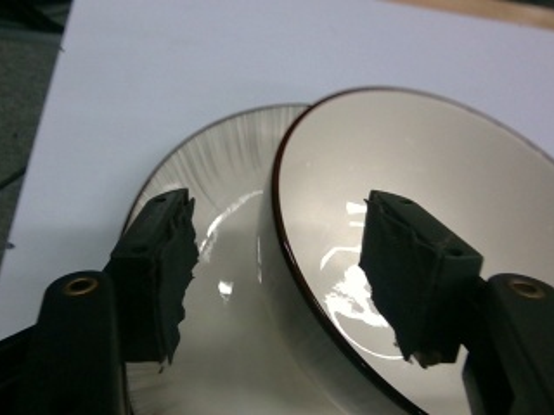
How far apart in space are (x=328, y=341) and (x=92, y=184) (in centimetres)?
13.0

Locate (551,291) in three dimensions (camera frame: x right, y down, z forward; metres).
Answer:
(0.049, 0.015, 0.071)

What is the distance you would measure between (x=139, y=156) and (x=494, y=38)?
0.35 meters

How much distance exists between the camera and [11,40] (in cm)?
103.4

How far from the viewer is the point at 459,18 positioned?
0.36 m

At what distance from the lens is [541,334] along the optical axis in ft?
0.20

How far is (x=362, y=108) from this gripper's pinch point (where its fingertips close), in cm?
5.7

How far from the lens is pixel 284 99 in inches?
9.05

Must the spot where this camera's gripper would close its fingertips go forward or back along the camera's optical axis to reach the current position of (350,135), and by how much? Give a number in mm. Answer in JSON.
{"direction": "forward", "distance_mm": 29}

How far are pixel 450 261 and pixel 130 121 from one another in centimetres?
16.5

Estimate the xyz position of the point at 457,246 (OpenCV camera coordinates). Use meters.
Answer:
(0.036, 0.008, 0.078)

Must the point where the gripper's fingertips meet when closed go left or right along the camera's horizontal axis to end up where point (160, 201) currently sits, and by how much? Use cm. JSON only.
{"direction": "left", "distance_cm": 2.9}

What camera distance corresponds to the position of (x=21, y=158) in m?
0.85

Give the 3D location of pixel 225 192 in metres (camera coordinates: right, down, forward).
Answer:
(-0.023, -0.007, 0.167)

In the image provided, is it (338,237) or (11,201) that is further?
(11,201)

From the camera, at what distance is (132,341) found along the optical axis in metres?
0.07

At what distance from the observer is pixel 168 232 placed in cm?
8.3

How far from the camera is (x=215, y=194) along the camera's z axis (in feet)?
0.54

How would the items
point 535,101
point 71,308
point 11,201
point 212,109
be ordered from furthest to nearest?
point 11,201
point 535,101
point 212,109
point 71,308

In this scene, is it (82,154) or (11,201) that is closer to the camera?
(82,154)

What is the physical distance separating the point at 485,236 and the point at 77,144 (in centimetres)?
19.1

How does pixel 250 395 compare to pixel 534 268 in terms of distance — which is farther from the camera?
pixel 534 268

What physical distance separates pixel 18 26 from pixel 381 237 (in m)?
1.39

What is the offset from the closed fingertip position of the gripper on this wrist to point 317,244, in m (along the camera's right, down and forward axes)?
(0.018, 0.009, 0.052)

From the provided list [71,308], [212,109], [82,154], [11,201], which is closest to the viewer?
[71,308]

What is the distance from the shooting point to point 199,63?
22.7 centimetres

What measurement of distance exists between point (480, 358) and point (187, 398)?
3.43 inches
